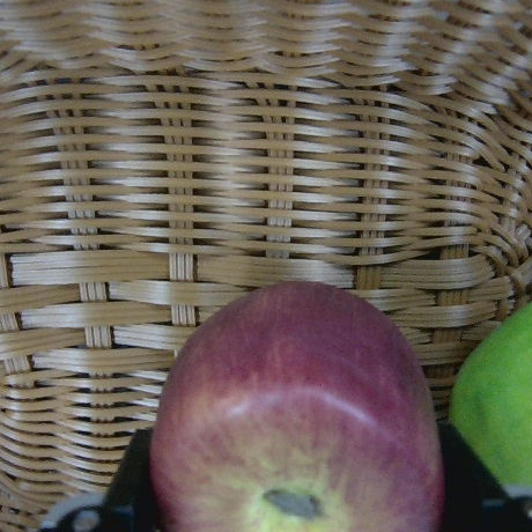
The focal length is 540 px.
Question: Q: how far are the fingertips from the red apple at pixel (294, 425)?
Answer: 4.6 centimetres

